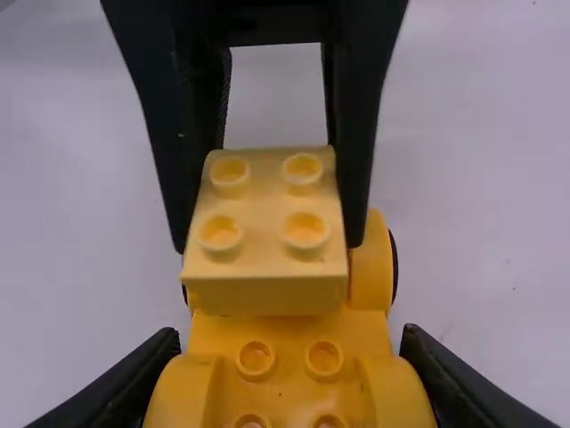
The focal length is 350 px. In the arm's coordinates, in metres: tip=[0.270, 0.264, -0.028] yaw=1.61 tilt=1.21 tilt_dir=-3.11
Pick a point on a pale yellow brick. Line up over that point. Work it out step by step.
Pale yellow brick: pixel (268, 242)
Going straight down, the gripper lands at: (288, 346)
Gap right in the picture ≈ -0.005 m
Gap up in the picture ≈ 0.007 m
Picture right, in the arm's axes = (cos(yaw), sin(yaw)) = (cos(1.61), sin(1.61)) = (-0.039, 0.999)
Picture up, in the arm's axes = (-sin(yaw), cos(yaw)) = (-0.999, -0.039)
Move = gap right · picture right + gap up · picture up = -0.005 · (-0.039, 0.999) + 0.007 · (-0.999, -0.039) = (-0.007, -0.005) m
Goal = tip + move = (0.270, 0.264) + (-0.007, -0.005) = (0.263, 0.259) m
Distance to move = √((-0.007)² + (-0.005)²) = 0.009 m
Lined up to begin with (within 0.02 m)? 0.009 < 0.02, so yes
